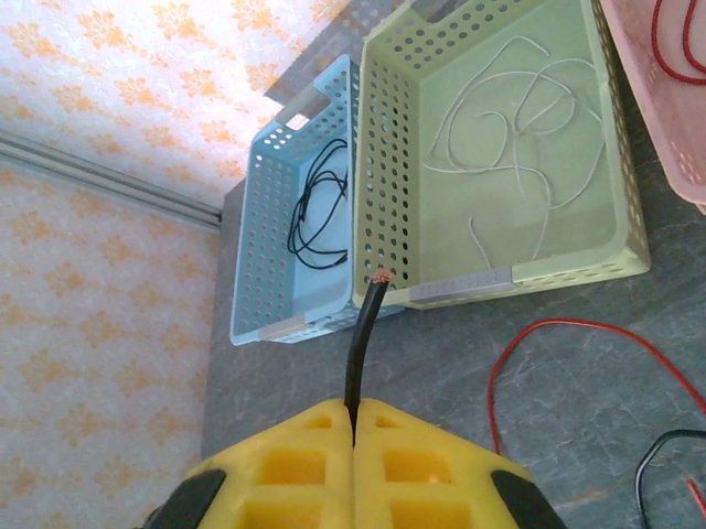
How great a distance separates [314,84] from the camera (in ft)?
1.669

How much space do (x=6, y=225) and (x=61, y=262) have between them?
0.089 metres

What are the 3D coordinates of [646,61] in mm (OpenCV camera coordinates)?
(188, -130, 277)

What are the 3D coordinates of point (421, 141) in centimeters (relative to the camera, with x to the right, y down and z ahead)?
(6.9, -12.8, 46.2)

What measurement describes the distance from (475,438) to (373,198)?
221mm

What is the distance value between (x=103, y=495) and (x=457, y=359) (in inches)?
22.52

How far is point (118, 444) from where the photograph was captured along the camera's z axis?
647 mm

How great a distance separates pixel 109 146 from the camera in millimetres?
707

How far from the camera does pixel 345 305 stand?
361 mm

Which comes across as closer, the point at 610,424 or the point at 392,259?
the point at 610,424

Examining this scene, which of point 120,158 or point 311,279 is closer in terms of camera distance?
point 311,279

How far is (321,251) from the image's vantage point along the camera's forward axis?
546mm

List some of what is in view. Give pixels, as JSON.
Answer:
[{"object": "loose red cable", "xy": [511, 347]}, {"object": "thick black cable", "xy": [359, 342]}, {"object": "whitish cable", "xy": [519, 121]}]

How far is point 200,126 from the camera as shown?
2.219 ft

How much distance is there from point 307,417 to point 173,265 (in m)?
0.800

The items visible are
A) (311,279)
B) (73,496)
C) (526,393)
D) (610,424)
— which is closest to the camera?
(610,424)

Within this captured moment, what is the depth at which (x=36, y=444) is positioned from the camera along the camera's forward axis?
58.2 centimetres

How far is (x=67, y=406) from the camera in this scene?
0.620 m
